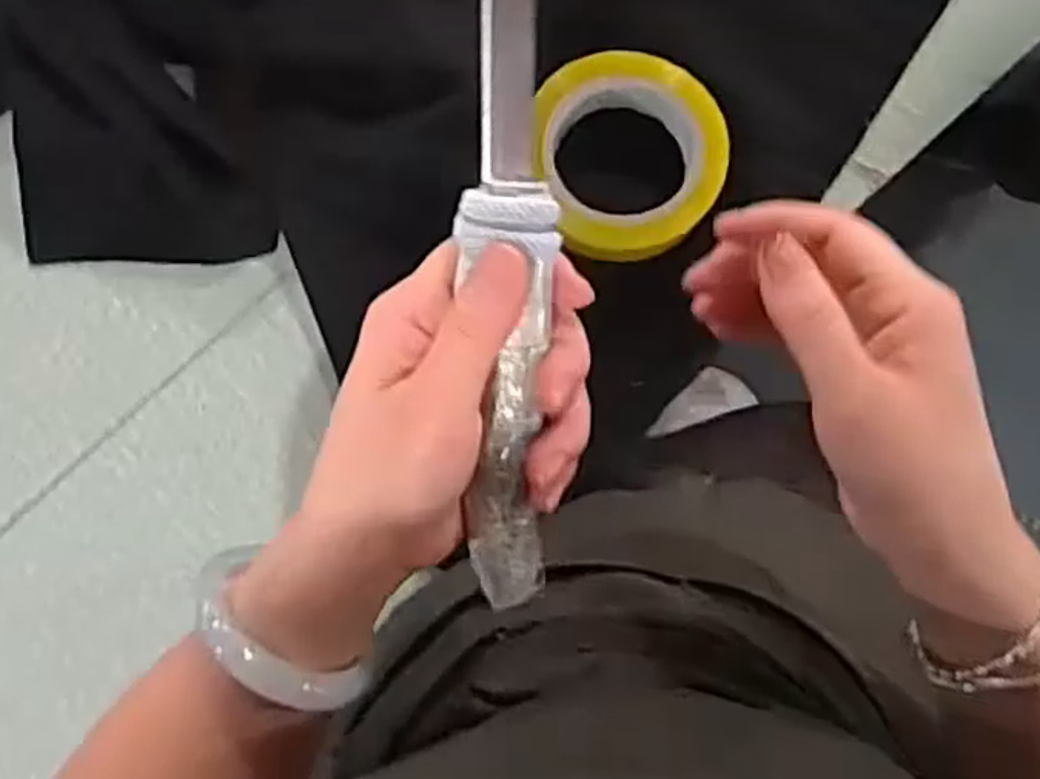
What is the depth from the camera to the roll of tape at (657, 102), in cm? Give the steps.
Edges: (632, 51), (632, 262)
Physical size across the line of sight ≈ 11.9 cm
Size in the image = 262 - 51 = 211 px
Focal length ≈ 990 px
Distance = focal length * physical size / size in the image = 990 * 11.9 / 211 = 55.8 cm
